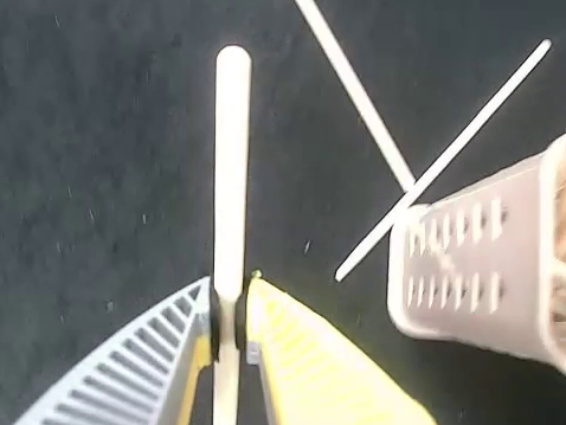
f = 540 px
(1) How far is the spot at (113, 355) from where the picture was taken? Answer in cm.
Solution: 10.1cm
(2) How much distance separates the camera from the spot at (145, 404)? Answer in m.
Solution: 0.089m
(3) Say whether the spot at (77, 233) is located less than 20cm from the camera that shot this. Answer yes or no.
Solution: no
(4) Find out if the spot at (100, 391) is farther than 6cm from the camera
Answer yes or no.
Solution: yes
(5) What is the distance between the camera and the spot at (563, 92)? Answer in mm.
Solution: 344mm
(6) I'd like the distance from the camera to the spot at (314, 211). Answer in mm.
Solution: 322mm
